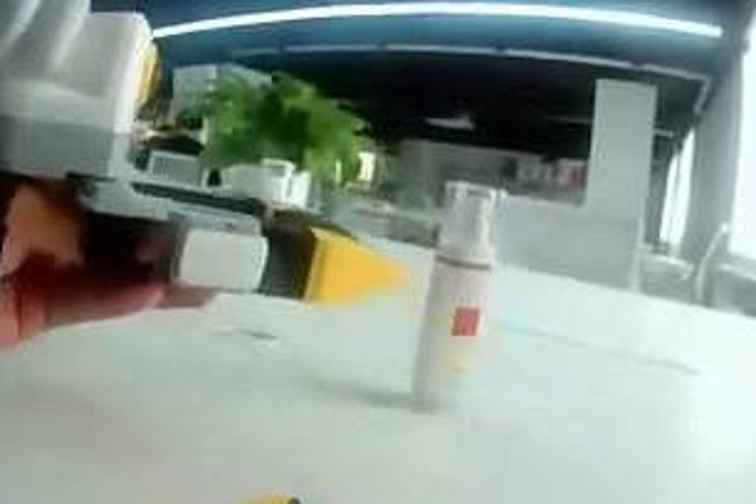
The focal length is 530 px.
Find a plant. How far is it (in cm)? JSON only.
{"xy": [273, 119], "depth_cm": 91.5}
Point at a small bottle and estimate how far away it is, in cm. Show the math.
Pixel: (465, 255)
Edges: (427, 293), (485, 304)
Span in pixels = sqrt((485 - 427)**2 + (304 - 293)**2) = 59 px
True span ~ 3.2 cm
Distance = focal length * true span / span in pixels = 530 * 3.2 / 59 = 28.7 cm
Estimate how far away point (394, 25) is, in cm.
424.5
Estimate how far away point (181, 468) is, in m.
0.183
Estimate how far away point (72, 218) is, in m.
0.178
